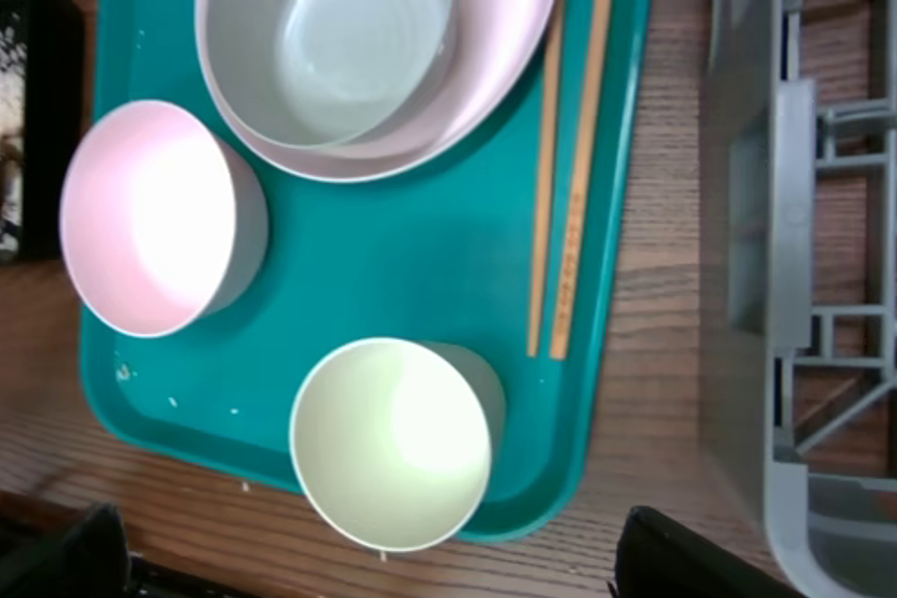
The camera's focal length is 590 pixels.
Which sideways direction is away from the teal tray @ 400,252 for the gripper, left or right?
left
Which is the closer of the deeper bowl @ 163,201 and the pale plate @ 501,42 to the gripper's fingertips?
pale plate
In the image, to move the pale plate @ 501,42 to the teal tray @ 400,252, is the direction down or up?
down
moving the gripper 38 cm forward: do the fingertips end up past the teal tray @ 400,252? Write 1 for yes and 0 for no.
1
